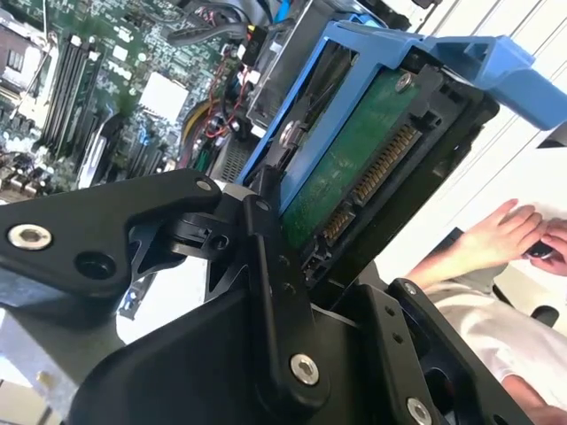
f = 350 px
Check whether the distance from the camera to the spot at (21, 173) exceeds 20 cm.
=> yes
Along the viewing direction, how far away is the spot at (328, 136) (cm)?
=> 12.2 cm
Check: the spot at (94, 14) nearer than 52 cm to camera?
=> yes
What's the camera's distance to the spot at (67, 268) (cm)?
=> 6.2 cm
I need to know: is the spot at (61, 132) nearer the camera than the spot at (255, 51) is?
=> no
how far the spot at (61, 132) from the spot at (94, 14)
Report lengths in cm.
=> 14.0 cm
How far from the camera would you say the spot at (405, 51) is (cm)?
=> 9.9 cm
